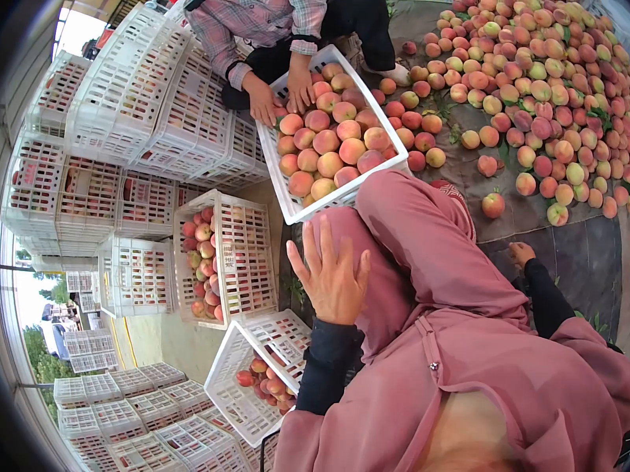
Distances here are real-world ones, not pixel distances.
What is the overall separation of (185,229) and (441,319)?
3.281 feet

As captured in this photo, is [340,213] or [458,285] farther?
[340,213]

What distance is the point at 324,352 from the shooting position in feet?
1.08

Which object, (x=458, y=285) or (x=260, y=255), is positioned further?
(x=260, y=255)

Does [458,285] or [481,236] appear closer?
[458,285]

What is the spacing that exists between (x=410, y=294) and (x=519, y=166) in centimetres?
59.9

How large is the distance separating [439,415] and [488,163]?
0.70 m

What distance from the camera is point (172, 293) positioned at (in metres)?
0.94

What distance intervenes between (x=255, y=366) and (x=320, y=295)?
774 mm

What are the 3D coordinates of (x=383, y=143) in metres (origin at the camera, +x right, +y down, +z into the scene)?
(0.169, -0.235, 0.564)

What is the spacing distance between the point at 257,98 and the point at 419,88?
0.57 metres

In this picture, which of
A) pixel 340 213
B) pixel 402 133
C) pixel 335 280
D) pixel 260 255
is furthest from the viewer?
pixel 260 255

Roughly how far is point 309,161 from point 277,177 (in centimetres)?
10.1

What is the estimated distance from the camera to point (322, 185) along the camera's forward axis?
622 millimetres

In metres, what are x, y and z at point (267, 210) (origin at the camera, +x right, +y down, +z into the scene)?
(-0.212, -0.113, 1.069)

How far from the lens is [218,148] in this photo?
2.594 feet

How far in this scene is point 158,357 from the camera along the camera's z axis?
1627mm

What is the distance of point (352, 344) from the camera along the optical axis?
362 mm

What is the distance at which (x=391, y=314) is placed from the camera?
404 mm

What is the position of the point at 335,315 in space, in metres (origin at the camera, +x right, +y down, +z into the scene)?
(0.027, 0.112, 0.328)

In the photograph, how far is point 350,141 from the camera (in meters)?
0.58

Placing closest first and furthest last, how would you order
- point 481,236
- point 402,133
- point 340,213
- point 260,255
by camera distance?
point 340,213, point 481,236, point 402,133, point 260,255

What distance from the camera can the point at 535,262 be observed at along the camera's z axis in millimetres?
367
